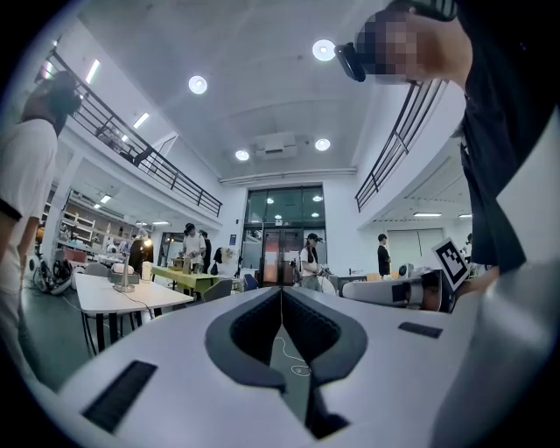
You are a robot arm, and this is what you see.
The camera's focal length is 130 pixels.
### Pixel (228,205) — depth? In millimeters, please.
5823

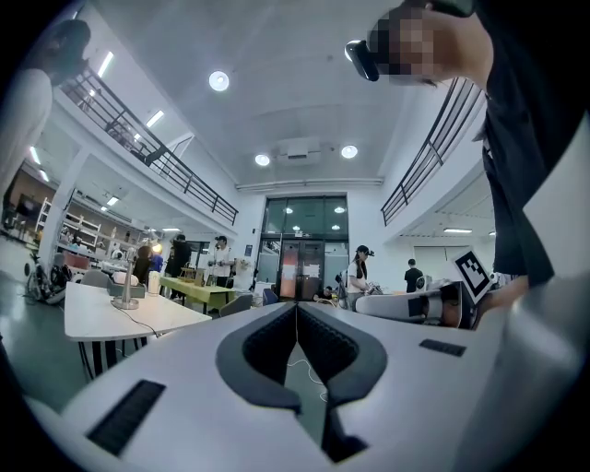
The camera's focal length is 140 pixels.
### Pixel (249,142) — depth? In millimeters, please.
4516

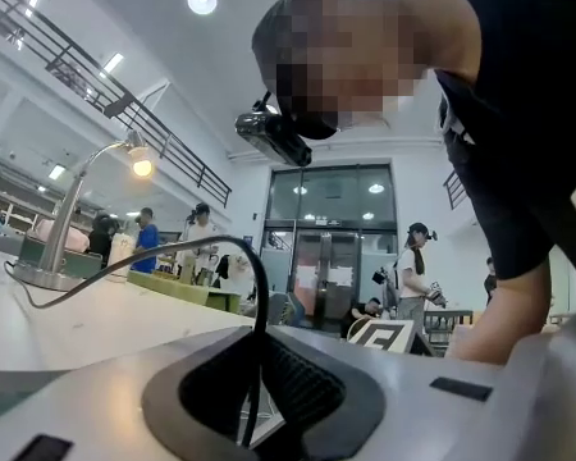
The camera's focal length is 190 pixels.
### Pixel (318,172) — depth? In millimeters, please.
5578

